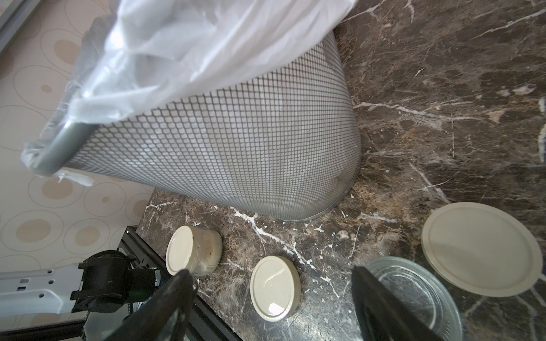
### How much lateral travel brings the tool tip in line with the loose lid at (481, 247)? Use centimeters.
It comes to 19.7 centimeters right.

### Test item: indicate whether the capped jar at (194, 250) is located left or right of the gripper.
Left, judging by the image.

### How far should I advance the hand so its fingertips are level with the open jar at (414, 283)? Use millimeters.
72 millimeters in the pointing direction.

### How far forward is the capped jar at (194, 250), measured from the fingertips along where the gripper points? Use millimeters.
171 millimeters forward.

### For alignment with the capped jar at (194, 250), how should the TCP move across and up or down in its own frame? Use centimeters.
To center the capped jar at (194, 250) on the tool axis, the gripper moves 13.6 centimeters left and 17.4 centimeters down.

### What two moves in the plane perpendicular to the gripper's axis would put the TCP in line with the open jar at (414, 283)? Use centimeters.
The alignment correction needed for the open jar at (414, 283) in the gripper's own frame is 15.3 centimeters right and 10.8 centimeters down.

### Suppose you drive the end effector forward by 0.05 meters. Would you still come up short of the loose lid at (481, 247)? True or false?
true

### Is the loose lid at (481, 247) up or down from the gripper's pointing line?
For pointing at the loose lid at (481, 247), the required vertical shift in gripper coordinates is down.

